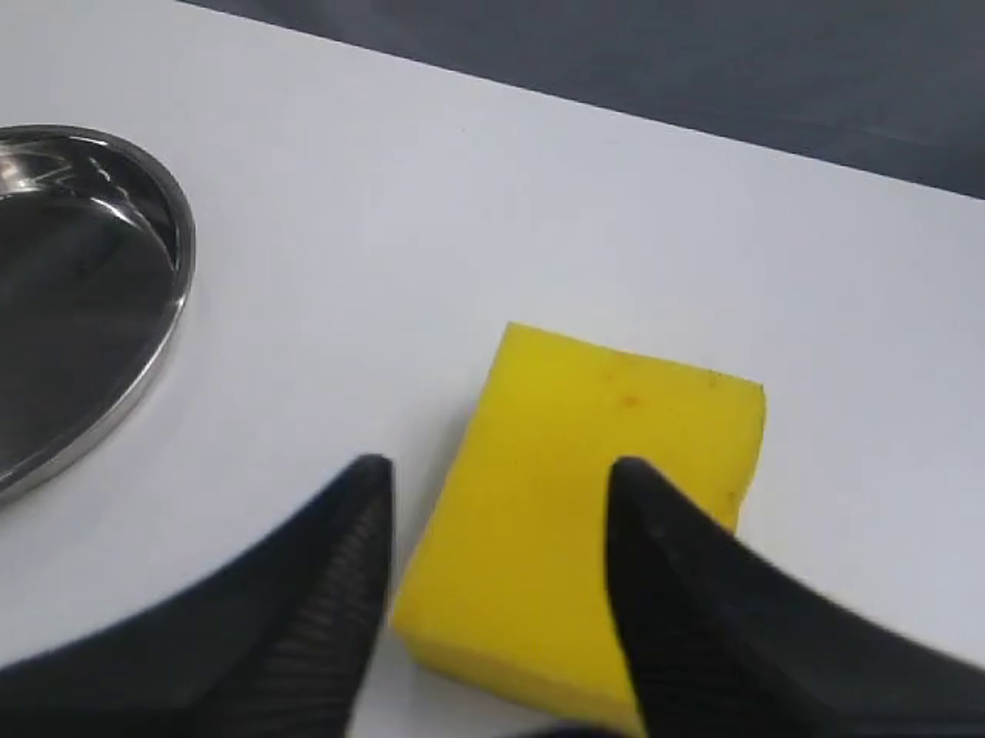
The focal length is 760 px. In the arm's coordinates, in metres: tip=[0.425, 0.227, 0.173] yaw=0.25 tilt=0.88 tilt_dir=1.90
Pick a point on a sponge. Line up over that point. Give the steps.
Sponge: pixel (500, 608)
Spot straight below the gripper: (525, 659)
Error right in the picture ≈ -0.008 m
Error up in the picture ≈ 0.014 m
Picture right, in the arm's axes = (cos(yaw), sin(yaw)) = (cos(0.25), sin(0.25)) = (0.969, 0.247)
Picture up, in the arm's axes = (-sin(yaw), cos(yaw)) = (-0.247, 0.969)
Move = error right × picture right + error up × picture up = -0.008 × (0.969, 0.247) + 0.014 × (-0.247, 0.969) = (-0.011, 0.012) m
New position = tip + move = (0.425, 0.227) + (-0.011, 0.012) = (0.414, 0.239) m
Length of the move = √((-0.011)² + 0.012²) = 0.016 m
Lined up already (within 0.02 m)? 0.016 < 0.02, so yes
